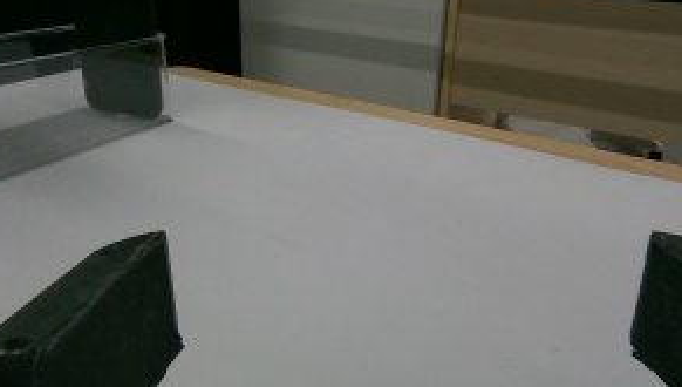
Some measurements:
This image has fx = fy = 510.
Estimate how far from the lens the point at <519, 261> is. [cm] 26.6 cm.
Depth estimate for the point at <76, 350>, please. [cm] 6.4 cm.
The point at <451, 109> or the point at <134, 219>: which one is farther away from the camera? The point at <451, 109>.
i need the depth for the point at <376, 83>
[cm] 162.3 cm.
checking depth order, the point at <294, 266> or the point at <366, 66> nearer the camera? The point at <294, 266>.
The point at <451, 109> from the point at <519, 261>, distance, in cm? 136.0 cm.
